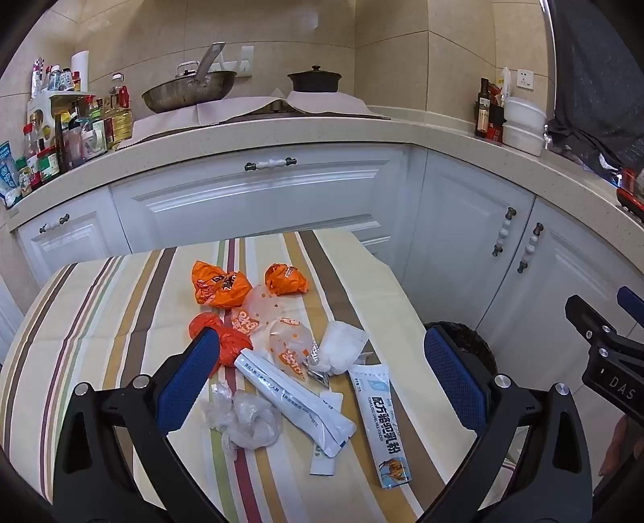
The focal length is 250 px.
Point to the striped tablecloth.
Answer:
(100, 322)

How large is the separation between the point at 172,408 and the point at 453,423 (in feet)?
0.815

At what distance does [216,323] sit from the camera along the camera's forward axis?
0.826ft

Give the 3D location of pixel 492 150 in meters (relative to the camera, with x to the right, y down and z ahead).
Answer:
(0.357, -0.232, 0.398)

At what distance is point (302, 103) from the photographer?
2.004ft

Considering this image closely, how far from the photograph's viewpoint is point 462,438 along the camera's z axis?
0.169m

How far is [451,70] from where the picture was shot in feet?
1.978

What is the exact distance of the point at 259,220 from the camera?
605 mm

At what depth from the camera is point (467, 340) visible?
0.559 m

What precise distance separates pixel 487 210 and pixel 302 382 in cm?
53.2

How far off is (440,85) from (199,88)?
2.531 feet

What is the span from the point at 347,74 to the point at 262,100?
0.731m

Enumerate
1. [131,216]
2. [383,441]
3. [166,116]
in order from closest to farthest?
[383,441] → [131,216] → [166,116]

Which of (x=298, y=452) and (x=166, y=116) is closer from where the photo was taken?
(x=298, y=452)

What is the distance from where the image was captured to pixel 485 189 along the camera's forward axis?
46.8 cm

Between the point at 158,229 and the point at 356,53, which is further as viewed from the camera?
the point at 356,53

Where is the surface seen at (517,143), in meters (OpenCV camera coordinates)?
(0.688, -0.416, 0.605)

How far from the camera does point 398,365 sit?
0.823ft
